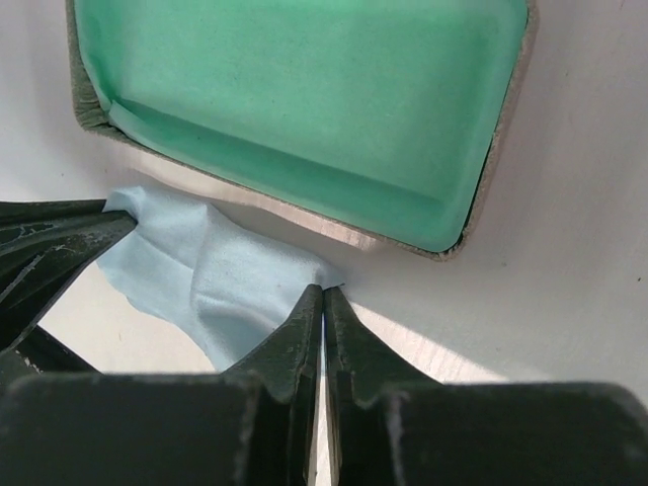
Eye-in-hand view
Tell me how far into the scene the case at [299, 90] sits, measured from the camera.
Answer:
about 5.4 inches
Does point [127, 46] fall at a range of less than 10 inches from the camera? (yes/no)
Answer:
yes
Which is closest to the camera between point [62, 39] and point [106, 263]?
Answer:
point [62, 39]
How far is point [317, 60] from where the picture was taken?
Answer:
about 5.2 inches
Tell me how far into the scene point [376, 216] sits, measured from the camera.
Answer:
about 5.0 inches
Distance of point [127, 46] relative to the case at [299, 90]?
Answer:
about 3.2 inches
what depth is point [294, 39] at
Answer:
about 5.3 inches
